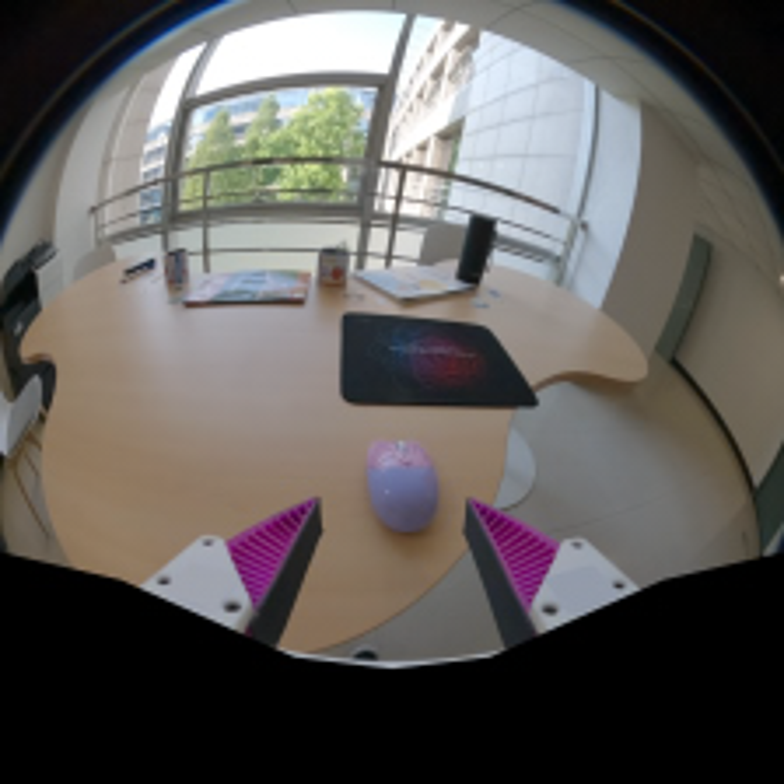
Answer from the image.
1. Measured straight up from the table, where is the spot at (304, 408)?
0.0 cm
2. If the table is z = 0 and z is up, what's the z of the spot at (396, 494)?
3.0 cm
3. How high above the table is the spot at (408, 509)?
2.7 cm
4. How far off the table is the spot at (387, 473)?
2.9 cm
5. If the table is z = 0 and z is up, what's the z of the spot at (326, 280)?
2.3 cm
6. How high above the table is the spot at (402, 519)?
2.1 cm
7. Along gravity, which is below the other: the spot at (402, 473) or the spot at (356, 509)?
The spot at (356, 509)
